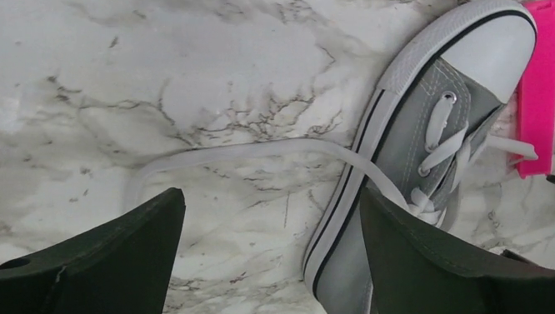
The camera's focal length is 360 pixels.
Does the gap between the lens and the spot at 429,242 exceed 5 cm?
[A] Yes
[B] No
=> A
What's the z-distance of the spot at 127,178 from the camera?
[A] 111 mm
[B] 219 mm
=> B
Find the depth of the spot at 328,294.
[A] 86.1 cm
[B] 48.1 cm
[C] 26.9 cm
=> C
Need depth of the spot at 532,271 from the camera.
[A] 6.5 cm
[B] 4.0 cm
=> A
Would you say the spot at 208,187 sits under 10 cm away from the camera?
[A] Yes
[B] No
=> B
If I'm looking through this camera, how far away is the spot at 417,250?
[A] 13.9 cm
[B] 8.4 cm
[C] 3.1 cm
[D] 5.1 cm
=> B
